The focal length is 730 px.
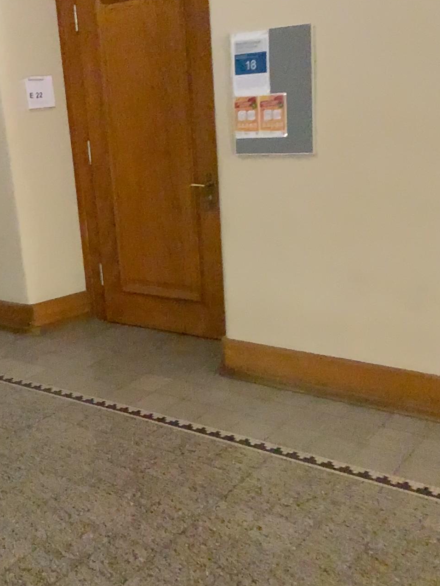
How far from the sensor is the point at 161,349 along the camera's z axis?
4.62 meters

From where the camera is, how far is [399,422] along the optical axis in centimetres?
347

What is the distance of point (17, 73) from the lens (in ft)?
15.4

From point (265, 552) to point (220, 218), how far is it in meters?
1.88

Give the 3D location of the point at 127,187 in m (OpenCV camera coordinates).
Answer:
(-0.62, -0.71, 4.86)

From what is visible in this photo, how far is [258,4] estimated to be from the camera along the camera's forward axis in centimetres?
347

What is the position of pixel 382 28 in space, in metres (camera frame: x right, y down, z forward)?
(0.70, -1.15, 3.18)

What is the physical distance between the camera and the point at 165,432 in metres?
3.49

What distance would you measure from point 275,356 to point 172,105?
5.60 ft

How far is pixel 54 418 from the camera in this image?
12.1 feet

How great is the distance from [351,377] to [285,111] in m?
1.35

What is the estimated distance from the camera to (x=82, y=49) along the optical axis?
4.74m

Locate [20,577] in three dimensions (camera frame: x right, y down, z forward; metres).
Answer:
(-0.68, 0.96, 2.48)

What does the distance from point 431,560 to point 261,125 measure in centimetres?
210

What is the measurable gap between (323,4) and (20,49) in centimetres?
225

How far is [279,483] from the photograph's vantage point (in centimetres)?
300

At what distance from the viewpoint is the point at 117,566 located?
2517mm

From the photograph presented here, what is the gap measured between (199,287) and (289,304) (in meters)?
1.01
